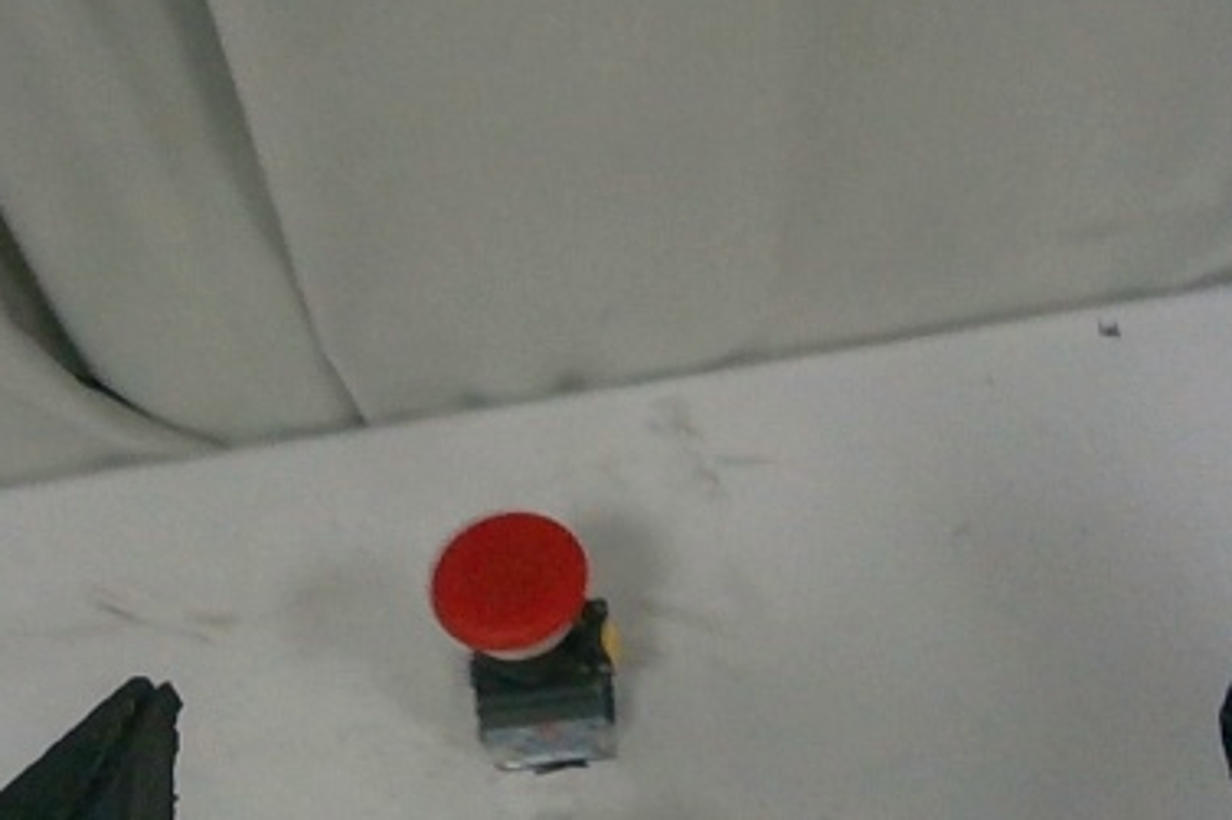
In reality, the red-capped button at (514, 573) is 37 mm wide.
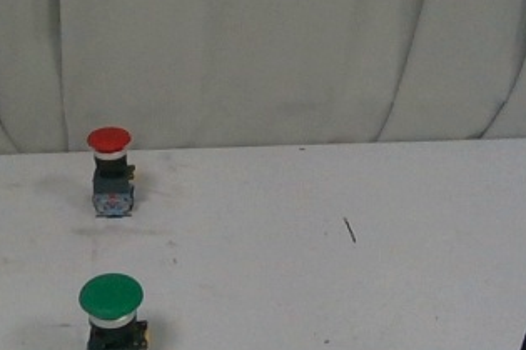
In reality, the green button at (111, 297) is 38 mm wide.
